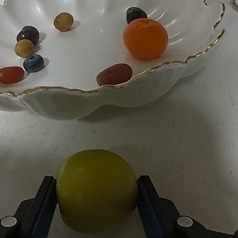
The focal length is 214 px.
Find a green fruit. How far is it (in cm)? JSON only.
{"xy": [96, 190], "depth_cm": 9.7}
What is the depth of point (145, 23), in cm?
18.9
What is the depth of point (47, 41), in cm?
25.7
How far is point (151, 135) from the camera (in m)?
0.16
